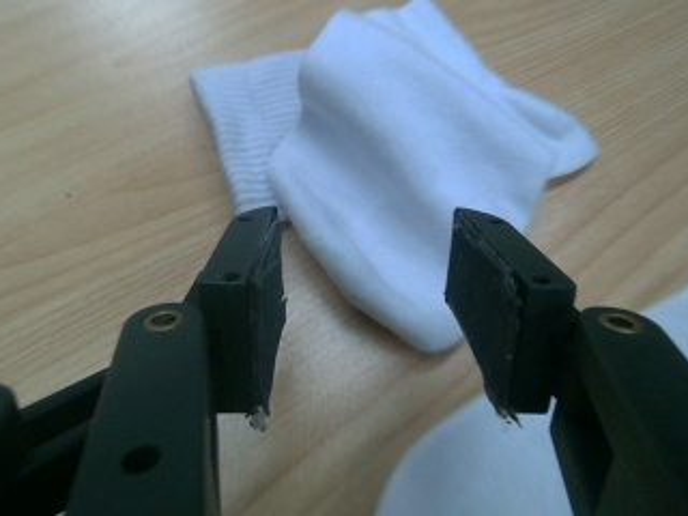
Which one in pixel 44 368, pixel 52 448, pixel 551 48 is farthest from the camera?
pixel 551 48

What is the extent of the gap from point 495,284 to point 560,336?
0.014 m

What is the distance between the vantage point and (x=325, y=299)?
14.4 cm

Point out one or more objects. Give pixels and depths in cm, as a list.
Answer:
- folded sock (407, 162): 13.8 cm

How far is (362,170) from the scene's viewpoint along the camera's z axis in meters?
0.147

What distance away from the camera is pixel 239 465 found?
0.123 metres

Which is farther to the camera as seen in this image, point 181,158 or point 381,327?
point 181,158

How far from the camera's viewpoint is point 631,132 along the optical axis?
0.587ft

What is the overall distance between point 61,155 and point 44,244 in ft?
0.114

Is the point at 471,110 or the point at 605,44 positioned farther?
the point at 605,44

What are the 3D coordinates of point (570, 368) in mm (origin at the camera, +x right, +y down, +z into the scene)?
(36, 18, 74)

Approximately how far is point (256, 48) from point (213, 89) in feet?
0.107

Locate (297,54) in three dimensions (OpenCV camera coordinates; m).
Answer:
(-0.018, -0.077, 0.177)

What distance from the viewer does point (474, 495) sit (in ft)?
0.404

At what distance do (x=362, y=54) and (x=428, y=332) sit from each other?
0.088 meters

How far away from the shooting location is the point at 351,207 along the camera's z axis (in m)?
0.147

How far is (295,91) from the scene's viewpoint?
16.8 cm

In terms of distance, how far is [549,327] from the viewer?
7.7cm
